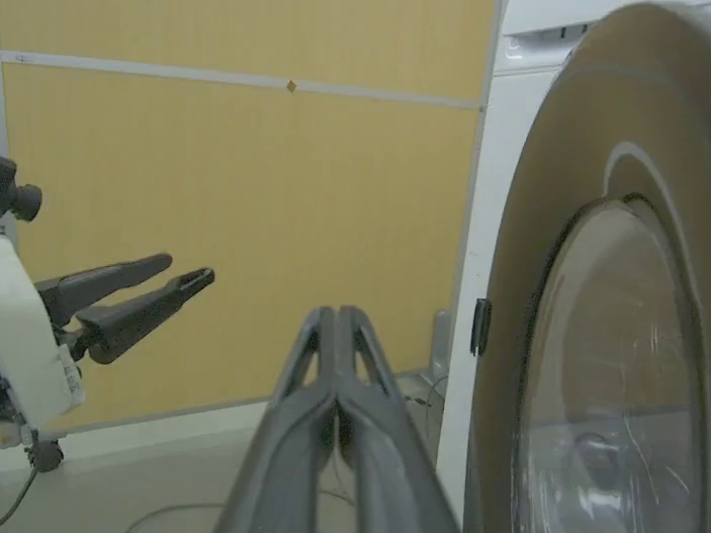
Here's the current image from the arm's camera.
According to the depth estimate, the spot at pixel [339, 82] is 40.1 inches from the camera.
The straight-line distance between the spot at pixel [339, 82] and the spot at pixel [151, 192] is 17.0 inches.
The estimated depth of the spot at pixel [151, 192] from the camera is 35.4 inches.
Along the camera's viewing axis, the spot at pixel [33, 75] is 30.3 inches out.
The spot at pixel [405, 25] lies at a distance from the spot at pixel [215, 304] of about 27.6 inches.
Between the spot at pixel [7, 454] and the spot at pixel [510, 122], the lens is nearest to the spot at pixel [510, 122].
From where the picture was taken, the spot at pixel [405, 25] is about 41.6 inches away.
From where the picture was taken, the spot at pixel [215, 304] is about 40.1 inches away.
